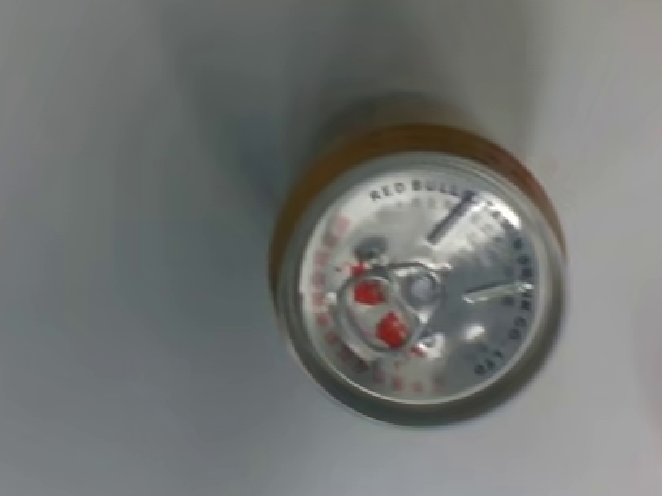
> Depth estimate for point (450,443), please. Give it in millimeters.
301
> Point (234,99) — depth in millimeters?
277
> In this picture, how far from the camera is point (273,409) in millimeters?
300
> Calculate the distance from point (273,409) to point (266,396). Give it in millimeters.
5
